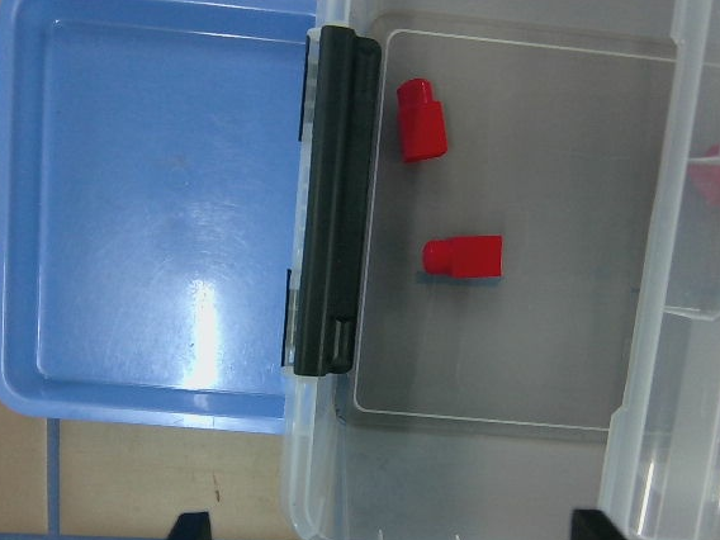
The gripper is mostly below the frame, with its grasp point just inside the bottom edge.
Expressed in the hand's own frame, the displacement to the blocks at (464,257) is 3 inches right, 2 inches up and 11 inches forward.
